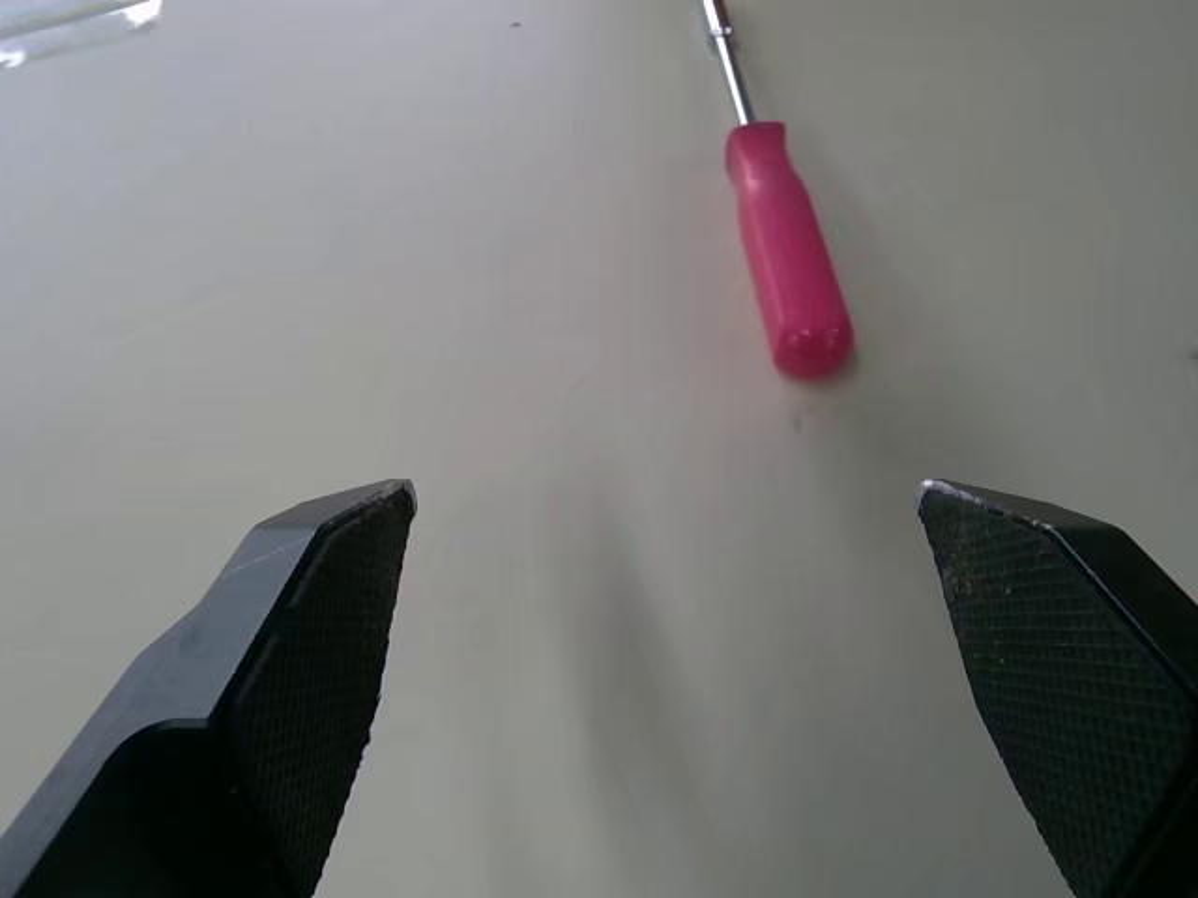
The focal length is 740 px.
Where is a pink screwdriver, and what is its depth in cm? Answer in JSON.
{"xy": [787, 244], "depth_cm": 19.1}
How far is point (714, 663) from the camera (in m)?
0.16
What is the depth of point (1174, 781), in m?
0.06
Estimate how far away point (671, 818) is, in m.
0.14
